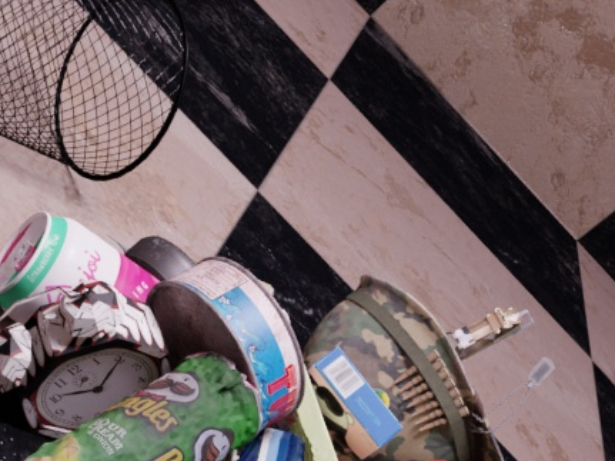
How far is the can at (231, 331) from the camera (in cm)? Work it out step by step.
Edges: (152, 290), (301, 396)
Actual size ≈ 13.1 cm
Apparent size = √((301 − 152)² + (396 − 290)²) = 183 px
Focal length ≈ 1310 px
Depth = focal length × actual size / apparent size = 1310 × 13.1 / 183 = 93.8 cm
